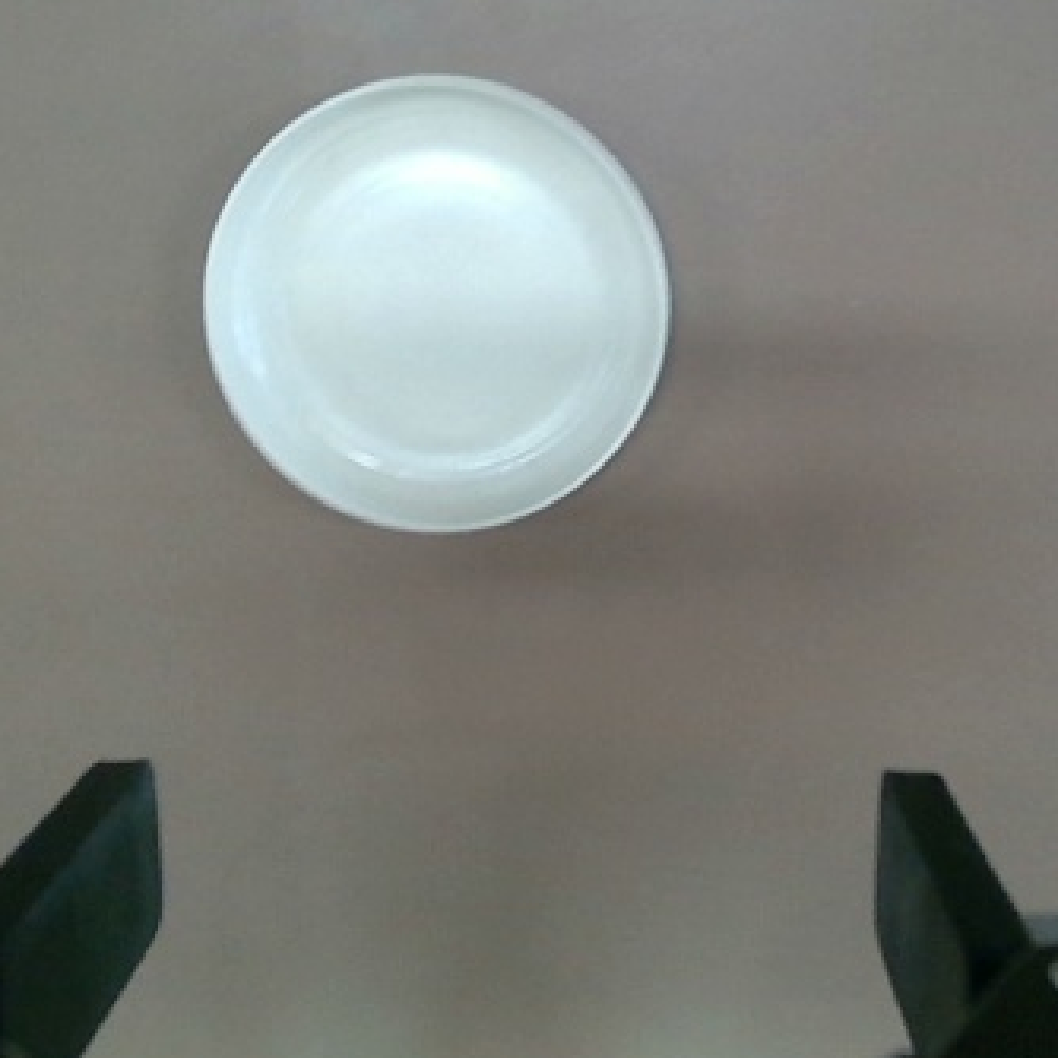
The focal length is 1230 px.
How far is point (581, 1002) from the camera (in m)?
0.617
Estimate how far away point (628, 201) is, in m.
0.519
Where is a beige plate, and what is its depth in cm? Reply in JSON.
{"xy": [435, 305], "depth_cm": 54.7}
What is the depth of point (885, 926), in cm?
14.3
